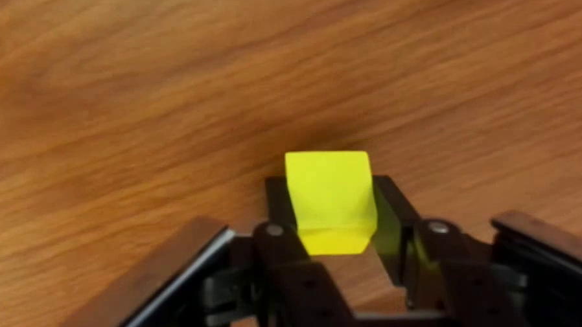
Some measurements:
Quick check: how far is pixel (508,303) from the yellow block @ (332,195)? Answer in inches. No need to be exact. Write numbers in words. three inches
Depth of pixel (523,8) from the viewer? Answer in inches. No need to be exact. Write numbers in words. seven inches
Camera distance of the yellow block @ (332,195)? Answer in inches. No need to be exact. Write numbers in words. six inches
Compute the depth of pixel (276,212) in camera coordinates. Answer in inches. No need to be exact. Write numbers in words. six inches
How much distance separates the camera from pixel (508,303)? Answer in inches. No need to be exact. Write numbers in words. four inches
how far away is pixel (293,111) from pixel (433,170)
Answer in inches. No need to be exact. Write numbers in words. two inches
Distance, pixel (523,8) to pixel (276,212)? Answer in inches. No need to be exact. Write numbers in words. four inches
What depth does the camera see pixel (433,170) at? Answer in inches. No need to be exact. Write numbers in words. seven inches
